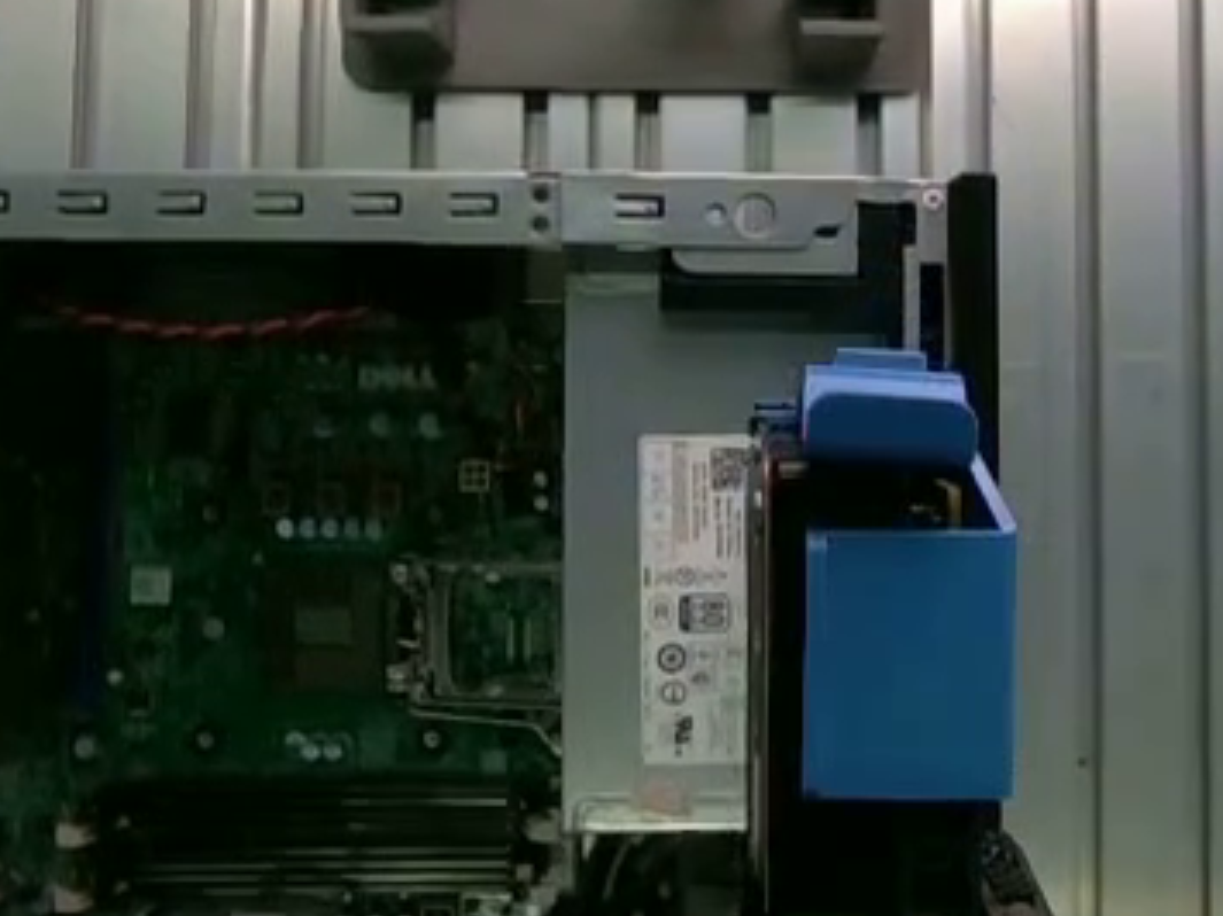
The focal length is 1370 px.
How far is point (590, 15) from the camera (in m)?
0.483
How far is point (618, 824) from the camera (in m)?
0.319
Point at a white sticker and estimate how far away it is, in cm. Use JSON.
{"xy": [694, 597], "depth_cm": 32.3}
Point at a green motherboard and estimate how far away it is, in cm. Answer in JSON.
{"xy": [204, 580], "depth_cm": 45.3}
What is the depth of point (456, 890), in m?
0.448
